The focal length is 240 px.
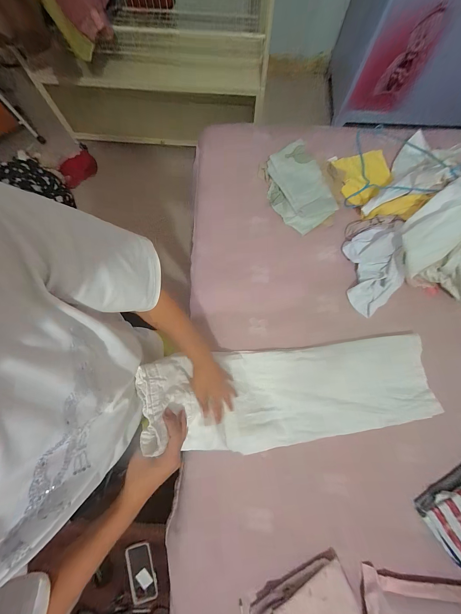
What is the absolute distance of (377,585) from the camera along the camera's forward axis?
2.016 ft

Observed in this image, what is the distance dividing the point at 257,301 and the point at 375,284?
383 mm

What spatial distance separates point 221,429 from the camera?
555 mm

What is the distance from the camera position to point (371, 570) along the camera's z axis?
0.637 m

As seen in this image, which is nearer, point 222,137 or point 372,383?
point 372,383

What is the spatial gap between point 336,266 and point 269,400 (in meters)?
0.498

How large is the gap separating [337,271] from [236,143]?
0.605 m

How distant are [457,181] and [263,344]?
0.676 meters

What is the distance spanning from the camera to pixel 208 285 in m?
0.831

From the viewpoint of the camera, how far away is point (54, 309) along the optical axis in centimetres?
22.4

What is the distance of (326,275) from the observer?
2.664 ft

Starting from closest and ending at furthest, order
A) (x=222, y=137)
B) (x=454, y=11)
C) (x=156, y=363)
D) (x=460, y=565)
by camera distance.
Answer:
1. (x=156, y=363)
2. (x=460, y=565)
3. (x=222, y=137)
4. (x=454, y=11)

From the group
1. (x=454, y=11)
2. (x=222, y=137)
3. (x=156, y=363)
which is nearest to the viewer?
(x=156, y=363)

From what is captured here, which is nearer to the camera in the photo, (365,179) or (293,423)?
(293,423)

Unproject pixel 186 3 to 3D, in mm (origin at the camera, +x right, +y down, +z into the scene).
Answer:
(-216, -1495, 1157)

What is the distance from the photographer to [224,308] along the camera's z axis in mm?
797

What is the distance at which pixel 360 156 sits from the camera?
0.810 m

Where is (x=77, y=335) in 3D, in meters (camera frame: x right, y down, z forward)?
(-0.167, 0.031, 0.256)

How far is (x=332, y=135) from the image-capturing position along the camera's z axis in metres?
0.908

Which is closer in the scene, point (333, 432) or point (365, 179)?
point (333, 432)

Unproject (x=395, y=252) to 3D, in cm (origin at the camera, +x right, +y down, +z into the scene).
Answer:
(51.0, -16.7, 72.7)

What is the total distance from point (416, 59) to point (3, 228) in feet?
6.078

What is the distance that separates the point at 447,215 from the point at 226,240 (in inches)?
24.72
